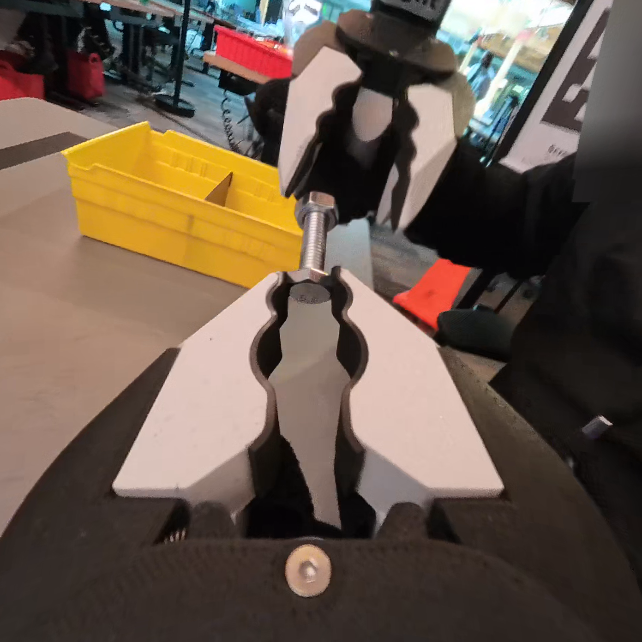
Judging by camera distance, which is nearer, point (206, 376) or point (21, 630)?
point (21, 630)

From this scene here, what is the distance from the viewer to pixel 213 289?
18.41 inches

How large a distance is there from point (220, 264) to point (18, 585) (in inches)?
17.30

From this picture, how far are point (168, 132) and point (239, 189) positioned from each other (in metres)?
0.13

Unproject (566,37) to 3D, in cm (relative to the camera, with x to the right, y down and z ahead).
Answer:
(37.5, -43.5, 57.1)

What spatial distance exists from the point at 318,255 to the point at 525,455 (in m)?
0.10

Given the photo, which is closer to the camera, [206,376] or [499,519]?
[499,519]

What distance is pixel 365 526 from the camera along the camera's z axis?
0.30 meters

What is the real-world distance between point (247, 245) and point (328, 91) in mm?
289

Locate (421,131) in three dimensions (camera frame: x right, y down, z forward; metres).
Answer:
(0.046, -0.087, 0.171)

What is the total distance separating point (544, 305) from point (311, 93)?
302 mm

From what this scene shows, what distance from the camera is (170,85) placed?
4.12m

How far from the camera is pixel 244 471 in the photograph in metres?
0.07

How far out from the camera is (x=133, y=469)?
0.07 metres

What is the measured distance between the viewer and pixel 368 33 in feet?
0.67

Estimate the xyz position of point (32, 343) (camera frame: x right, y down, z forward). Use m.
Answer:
(-0.254, 0.020, 0.320)

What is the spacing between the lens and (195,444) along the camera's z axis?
70 mm

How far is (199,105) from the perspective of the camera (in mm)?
3964

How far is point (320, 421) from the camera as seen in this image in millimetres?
366

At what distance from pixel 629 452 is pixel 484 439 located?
236 mm
